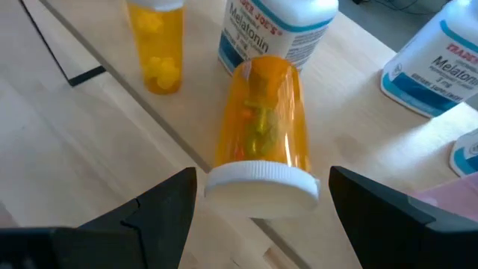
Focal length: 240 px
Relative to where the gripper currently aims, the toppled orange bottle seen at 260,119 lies 4 mm to the left and 26 mm up.
